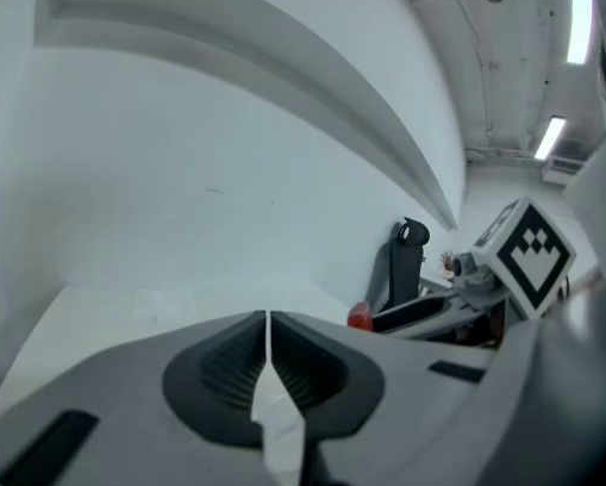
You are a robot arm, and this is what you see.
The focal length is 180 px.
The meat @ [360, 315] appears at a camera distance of 155 millimeters.
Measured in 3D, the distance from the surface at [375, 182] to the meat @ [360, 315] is 871 millimeters.
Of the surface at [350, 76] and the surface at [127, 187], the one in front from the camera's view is the surface at [127, 187].
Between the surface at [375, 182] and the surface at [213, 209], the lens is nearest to the surface at [213, 209].
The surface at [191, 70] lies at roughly 258 millimeters from the camera.
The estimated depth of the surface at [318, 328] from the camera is 86 millimeters.
